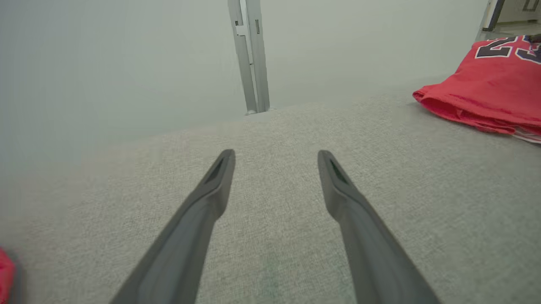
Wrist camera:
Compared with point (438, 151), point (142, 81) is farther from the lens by 34.0 centimeters.
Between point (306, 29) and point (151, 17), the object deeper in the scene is point (306, 29).
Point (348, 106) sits 35.6 centimeters from the camera.
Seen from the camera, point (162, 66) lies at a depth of 56.2 centimeters.
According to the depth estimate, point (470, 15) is 76.2 centimeters from the camera.
